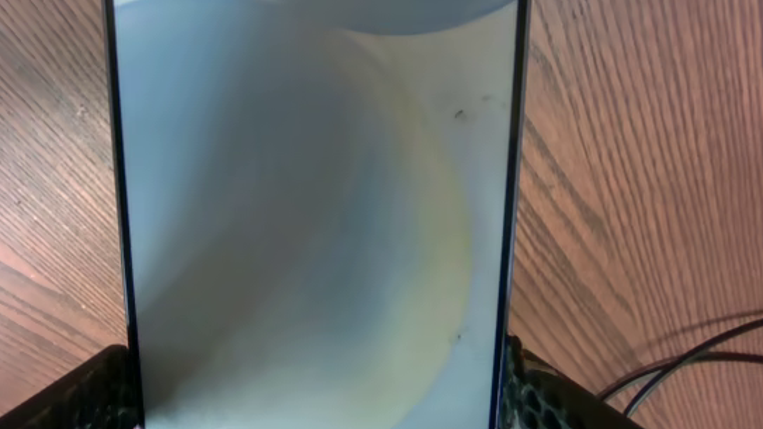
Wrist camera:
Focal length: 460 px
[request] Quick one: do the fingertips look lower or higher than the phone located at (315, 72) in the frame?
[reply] Lower.
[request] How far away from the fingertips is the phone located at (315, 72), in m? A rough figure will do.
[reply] 0.06 metres.
